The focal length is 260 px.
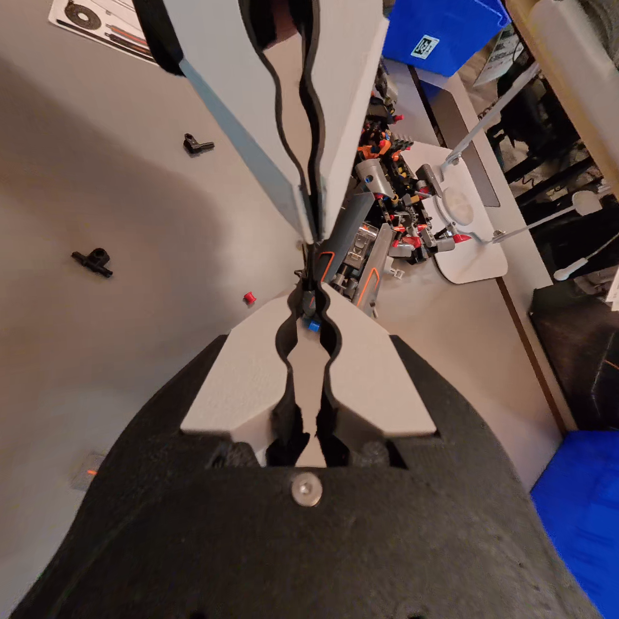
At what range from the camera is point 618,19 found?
19.4 centimetres

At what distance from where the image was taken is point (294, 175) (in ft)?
0.284

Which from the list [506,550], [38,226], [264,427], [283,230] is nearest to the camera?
[506,550]

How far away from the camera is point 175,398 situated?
0.071 m

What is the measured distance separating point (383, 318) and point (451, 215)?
211 millimetres

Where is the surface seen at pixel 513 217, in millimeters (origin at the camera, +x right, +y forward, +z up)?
(373, 476, 169)

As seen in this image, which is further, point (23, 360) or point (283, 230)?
point (283, 230)

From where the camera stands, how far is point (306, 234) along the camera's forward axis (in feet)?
0.337

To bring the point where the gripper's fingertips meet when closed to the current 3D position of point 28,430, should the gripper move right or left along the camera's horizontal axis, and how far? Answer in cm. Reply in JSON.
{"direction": "left", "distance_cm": 15.2}

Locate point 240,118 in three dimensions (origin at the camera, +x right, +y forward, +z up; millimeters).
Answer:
(-21, 78, 57)

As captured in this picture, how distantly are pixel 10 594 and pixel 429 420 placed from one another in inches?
8.24

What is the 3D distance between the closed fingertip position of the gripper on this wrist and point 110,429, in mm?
147

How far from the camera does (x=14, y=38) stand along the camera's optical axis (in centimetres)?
19.1

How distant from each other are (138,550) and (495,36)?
4.045 m

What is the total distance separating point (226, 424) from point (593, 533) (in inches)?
13.59

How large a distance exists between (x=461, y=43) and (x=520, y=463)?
65.7cm

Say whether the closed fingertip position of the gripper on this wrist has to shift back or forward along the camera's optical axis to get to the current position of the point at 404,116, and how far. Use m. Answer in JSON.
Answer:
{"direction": "forward", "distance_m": 0.254}

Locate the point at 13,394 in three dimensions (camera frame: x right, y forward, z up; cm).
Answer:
(-16.1, 14.1, -4.6)

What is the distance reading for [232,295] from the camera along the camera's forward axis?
0.689ft

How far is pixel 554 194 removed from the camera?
2287 mm

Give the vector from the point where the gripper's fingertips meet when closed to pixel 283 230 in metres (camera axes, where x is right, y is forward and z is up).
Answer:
(-0.026, 0.097, 0.060)

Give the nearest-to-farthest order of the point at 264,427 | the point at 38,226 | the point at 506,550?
the point at 506,550, the point at 264,427, the point at 38,226

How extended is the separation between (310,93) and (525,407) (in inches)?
16.65

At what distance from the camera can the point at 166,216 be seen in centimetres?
20.4

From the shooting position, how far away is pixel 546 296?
400mm

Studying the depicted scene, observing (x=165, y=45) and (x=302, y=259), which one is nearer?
(x=165, y=45)

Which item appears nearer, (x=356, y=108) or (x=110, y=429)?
(x=356, y=108)
